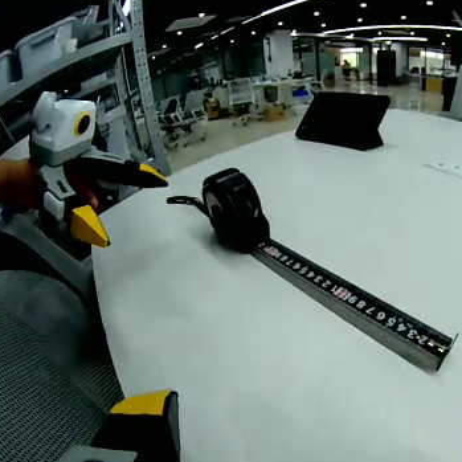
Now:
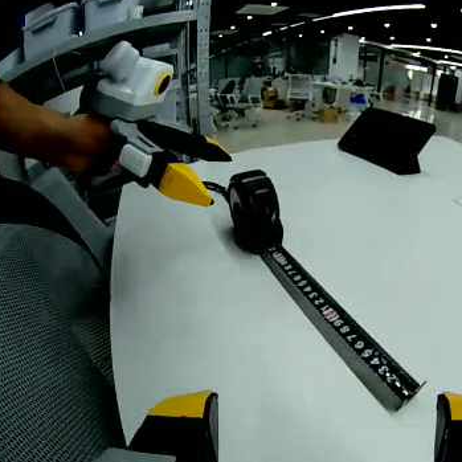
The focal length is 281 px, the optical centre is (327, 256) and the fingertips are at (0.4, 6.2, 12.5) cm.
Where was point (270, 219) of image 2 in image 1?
[253, 213]
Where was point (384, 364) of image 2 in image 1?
[411, 328]
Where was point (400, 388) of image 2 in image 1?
[434, 347]
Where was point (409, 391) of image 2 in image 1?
[444, 347]
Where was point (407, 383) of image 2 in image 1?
[440, 340]
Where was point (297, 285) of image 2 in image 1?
[298, 273]
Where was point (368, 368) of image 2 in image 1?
[397, 336]
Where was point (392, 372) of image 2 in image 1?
[421, 334]
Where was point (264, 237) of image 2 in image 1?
[250, 234]
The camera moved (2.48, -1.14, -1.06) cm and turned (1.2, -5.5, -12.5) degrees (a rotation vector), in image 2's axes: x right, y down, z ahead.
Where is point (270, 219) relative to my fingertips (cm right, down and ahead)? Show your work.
Same point in image 1: (253, 213)
Lens distortion: small
With the camera's turn undone = (253, 213) rotated by (-1.2, 5.5, 12.5) degrees = (291, 208)
Parallax in x = 291 - 270 = 21 px
Pixels from centre = 291 - 327 = -36 px
Depth = (focal length * move right - pixels from centre * move ahead) / parallax = (281 * 2.48 - (-36) * (-1.06)) / 21 = (696.88 - 38.16) / 21 = 658.72 / 21 = 31.4 cm
Right of the camera ≈ -6.5 cm
Down from the camera ≈ -4.3 cm
Offset = (right, down, depth) - fingertips = (-6.5, -4.3, 31.4) - (0.4, 6.2, 12.5) = (-6.9, -10.5, 18.9) cm
Would closing now pinch that exact spot? no
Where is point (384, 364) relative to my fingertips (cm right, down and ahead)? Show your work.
Same point in image 1: (411, 328)
Lens distortion: small
With the camera's turn undone = (411, 328) rotated by (-1.2, 5.5, 12.5) degrees = (423, 357)
Parallax in x = 423 - 384 = 39 px
Pixels from centre = 423 - 327 = 96 px
Depth = (focal length * move right - pixels from centre * move ahead) / parallax = (281 * 2.48 - 96 * (-1.06)) / 39 = (696.88 - (-101.76)) / 39 = 798.64 / 39 = 20.5 cm
Right of the camera ≈ 4.5 cm
Down from the camera ≈ 8.4 cm
Offset = (right, down, depth) - fingertips = (4.5, 8.4, 20.5) - (0.4, 6.2, 12.5) = (4.1, 2.2, 8.0) cm
Would closing now pinch that exact spot? no
